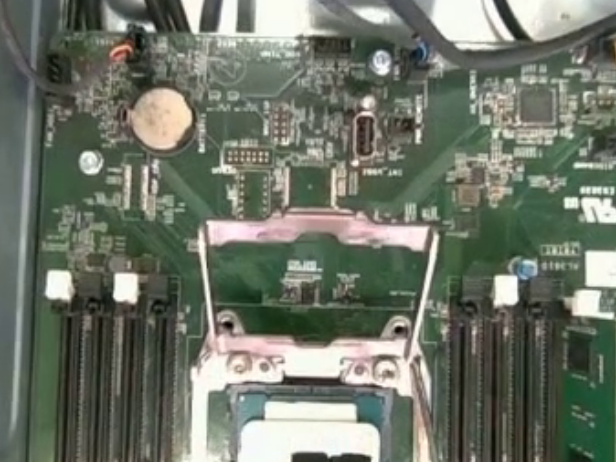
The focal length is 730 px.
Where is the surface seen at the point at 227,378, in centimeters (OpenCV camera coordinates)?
(-2.5, 4.6, 22.9)

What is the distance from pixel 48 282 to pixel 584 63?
0.185 meters

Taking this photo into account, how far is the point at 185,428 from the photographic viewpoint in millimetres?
232

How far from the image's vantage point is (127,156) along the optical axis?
0.236 meters

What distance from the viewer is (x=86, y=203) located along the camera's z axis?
0.773 feet

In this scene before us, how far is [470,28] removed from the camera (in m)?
0.252

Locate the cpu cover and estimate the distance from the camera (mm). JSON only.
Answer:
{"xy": [322, 236], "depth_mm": 236}

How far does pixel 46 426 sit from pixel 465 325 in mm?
137

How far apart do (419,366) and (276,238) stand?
0.060m

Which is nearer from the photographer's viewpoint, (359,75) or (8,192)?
(8,192)

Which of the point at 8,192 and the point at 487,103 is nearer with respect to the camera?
the point at 8,192

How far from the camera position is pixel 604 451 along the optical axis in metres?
0.207

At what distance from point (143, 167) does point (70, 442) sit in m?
0.091

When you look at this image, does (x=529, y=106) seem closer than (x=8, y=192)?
No

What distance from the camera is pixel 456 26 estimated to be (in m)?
0.253

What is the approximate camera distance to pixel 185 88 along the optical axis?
238 mm

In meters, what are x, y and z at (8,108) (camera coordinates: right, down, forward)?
(-0.090, -0.037, 0.214)

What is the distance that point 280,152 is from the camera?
0.237m
